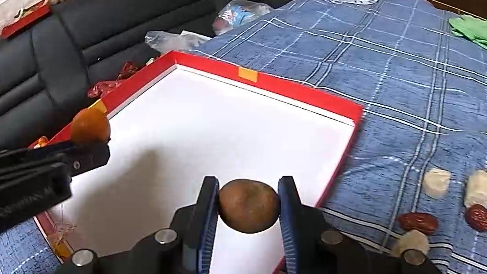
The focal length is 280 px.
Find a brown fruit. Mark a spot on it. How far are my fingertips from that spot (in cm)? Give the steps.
Where the fingertips would meet: pixel (248, 192), depth ≈ 12.9 cm
Brown fruit: pixel (248, 204), depth ≈ 10.0 cm
Ahead = object depth - fingertip depth = 10.0 - 12.9 = -2.9 cm
Right of the fingertips ≈ 0.0 cm
Down from the fingertips ≈ -0.4 cm
Straight-line distance = √(ahead² + right² + down²) = √((-2.9)² + 0.0² + (-0.4)²) = 2.9 cm
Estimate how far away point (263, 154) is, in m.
0.233
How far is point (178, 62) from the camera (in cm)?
35.0
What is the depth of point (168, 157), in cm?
24.1
